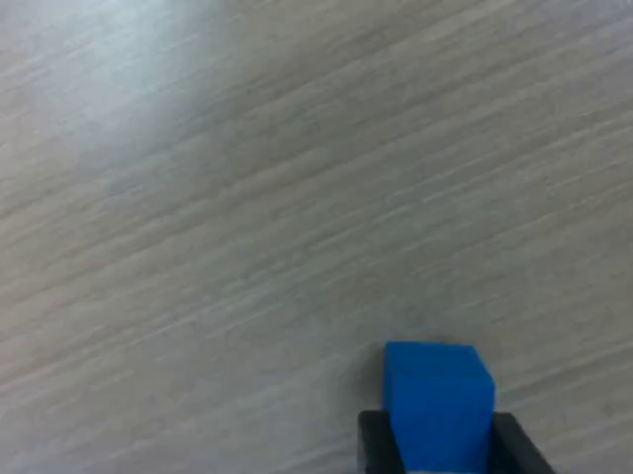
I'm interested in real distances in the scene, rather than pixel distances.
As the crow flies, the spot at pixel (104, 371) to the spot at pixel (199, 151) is 7.4 cm.
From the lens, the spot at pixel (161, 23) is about 16.7 cm away.
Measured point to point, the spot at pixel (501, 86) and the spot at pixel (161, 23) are 9.4 cm apart.
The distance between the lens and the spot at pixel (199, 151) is 17.3 cm.
